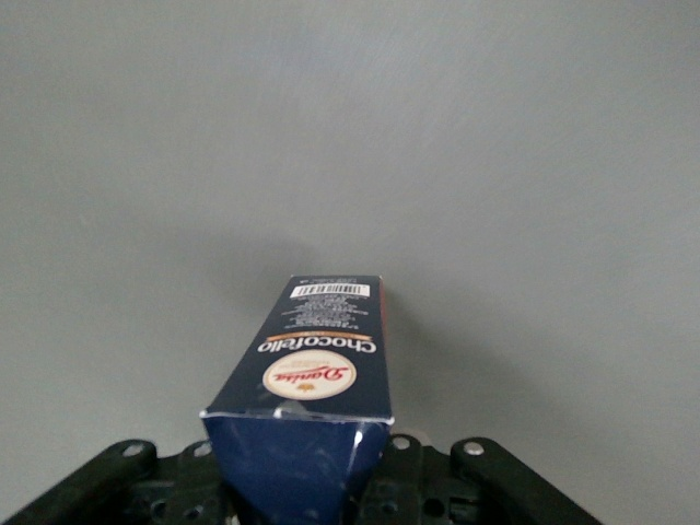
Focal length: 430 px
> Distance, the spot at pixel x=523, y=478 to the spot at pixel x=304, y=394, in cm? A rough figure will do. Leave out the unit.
5
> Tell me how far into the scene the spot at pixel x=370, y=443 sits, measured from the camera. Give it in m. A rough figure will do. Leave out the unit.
0.09
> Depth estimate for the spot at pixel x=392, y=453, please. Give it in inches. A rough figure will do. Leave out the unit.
4
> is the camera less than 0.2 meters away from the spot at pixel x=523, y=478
Yep
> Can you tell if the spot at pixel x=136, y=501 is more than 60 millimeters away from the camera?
Yep
